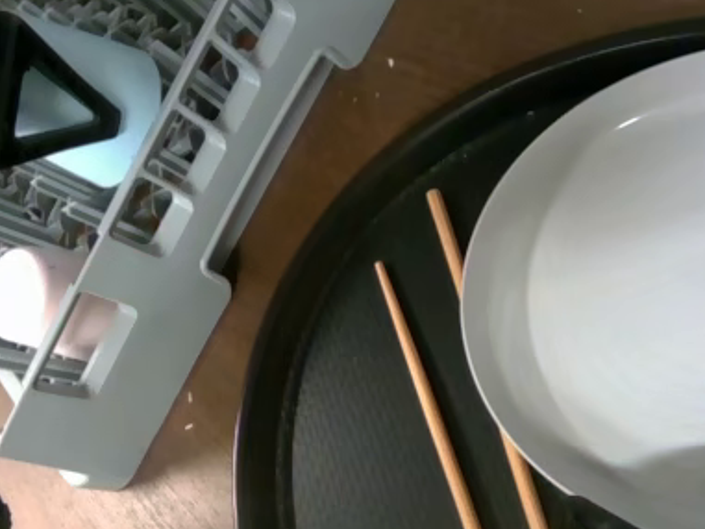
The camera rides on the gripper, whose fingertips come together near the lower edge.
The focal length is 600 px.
> Ignoring left-right and up-down, how far ahead of the fingers along the gripper's pointing direction is the plate at pixel x=670, y=285, in cm? Reply in plain English.
The forward offset of the plate at pixel x=670, y=285 from the gripper's fingertips along the approach axis is 15.0 centimeters.
> From the jaws, how far left or right is the plate at pixel x=670, y=285, in cm? Reply in plain English.
The side offset from the fingertips to the plate at pixel x=670, y=285 works out to 15.7 centimeters right.
